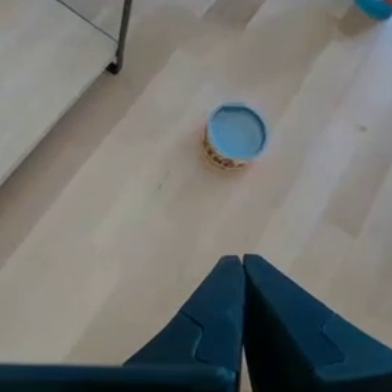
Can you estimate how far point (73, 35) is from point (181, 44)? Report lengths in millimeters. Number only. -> 128
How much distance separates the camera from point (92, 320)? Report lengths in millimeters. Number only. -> 417
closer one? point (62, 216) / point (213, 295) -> point (213, 295)
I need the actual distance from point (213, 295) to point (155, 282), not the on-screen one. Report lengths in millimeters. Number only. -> 366
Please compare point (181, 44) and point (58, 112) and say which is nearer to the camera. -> point (58, 112)
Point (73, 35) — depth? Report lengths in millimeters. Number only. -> 441
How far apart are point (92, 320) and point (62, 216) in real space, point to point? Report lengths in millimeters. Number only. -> 102
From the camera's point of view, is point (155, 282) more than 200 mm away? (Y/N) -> Y
